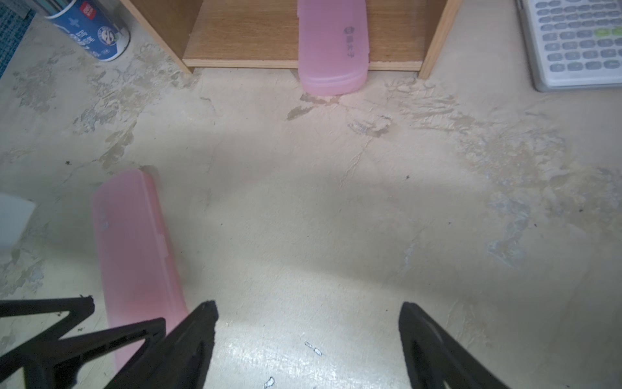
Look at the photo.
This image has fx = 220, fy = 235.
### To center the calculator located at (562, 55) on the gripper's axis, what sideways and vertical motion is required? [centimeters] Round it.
Right: 25cm, up: 11cm

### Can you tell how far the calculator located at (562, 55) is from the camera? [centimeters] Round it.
21cm

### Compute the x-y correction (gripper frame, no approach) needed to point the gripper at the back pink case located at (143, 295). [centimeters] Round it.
Left: 17cm, down: 10cm

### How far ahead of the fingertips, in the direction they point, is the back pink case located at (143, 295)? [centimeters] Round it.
10cm

